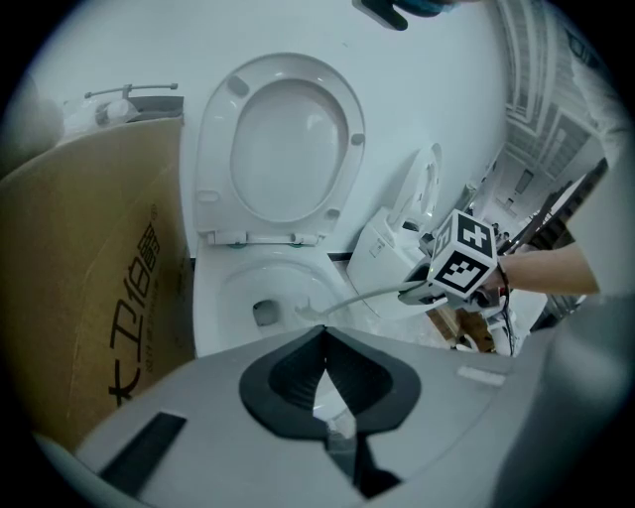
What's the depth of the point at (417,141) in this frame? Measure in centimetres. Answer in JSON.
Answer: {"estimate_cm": 65.2}
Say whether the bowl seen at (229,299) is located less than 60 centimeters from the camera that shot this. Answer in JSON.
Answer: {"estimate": true}
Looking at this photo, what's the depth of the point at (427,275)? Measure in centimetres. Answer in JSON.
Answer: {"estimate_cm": 26.3}
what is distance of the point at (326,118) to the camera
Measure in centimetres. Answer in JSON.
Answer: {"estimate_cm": 25.7}
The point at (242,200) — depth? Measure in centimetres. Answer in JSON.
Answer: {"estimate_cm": 28.7}
